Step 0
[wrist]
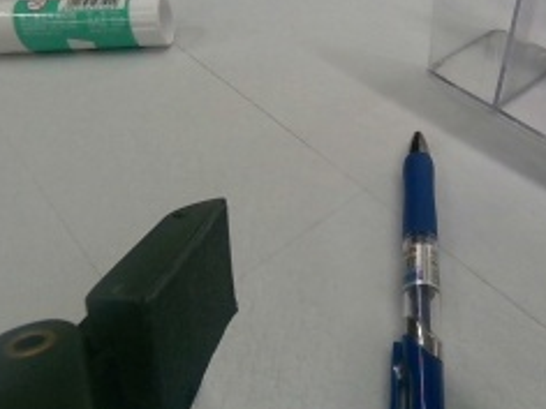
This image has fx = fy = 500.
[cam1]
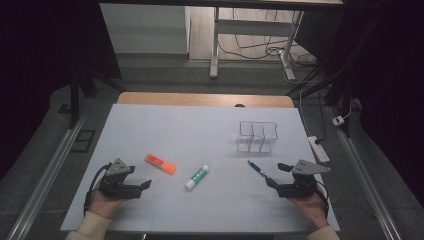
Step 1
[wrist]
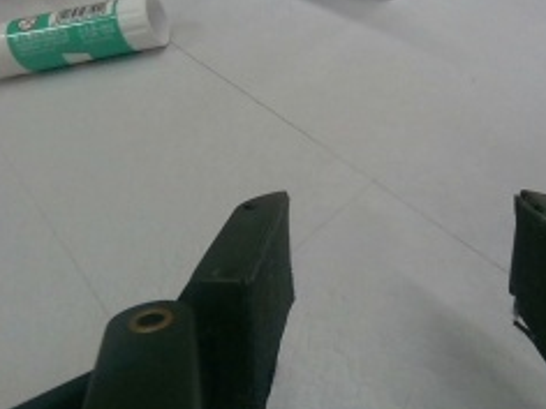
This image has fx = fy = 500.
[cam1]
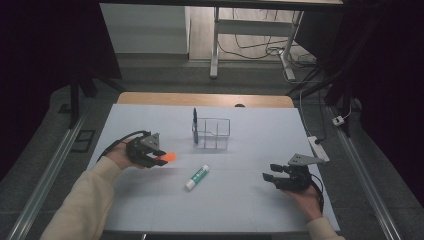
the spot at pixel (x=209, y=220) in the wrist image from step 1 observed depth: 0.183 meters
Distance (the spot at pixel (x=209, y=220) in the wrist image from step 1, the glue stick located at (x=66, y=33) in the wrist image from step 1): 0.136 meters
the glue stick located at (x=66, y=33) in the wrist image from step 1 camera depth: 0.257 meters
